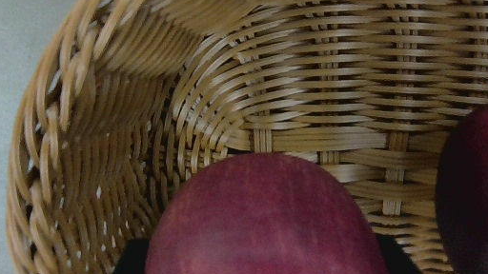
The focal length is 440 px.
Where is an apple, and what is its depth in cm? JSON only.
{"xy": [262, 240], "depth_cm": 11.7}
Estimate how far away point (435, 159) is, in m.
0.206
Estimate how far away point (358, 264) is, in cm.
11.8
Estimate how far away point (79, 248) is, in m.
0.170
